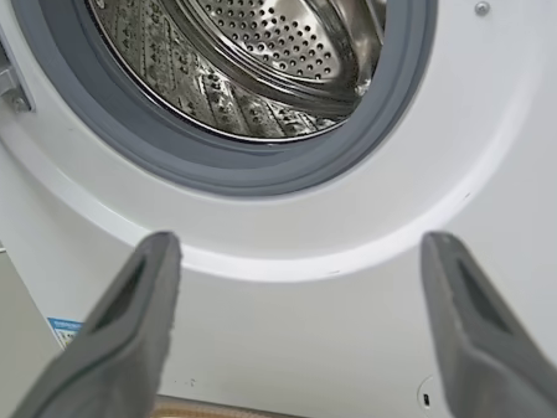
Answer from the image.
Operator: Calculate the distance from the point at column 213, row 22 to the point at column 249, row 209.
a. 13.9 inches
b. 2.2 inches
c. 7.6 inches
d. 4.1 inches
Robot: a
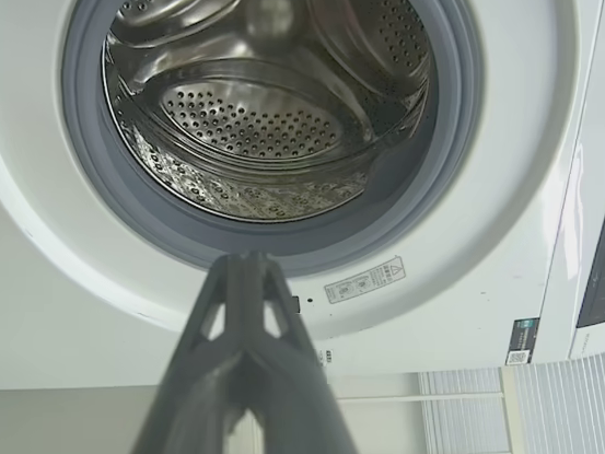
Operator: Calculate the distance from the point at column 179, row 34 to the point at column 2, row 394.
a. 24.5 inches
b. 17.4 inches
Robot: a
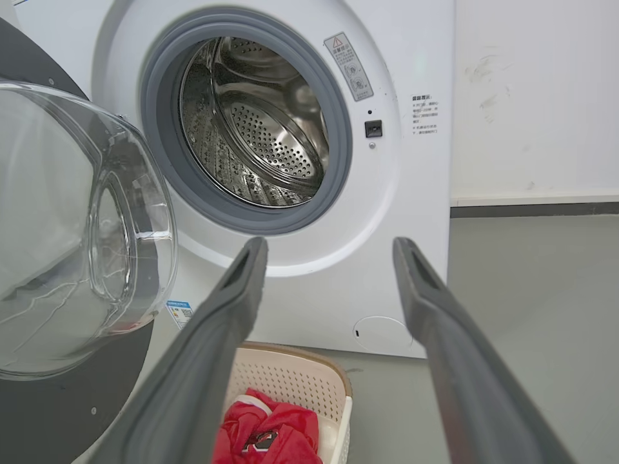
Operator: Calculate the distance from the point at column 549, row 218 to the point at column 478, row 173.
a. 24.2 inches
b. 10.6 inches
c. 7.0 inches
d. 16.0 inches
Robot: b
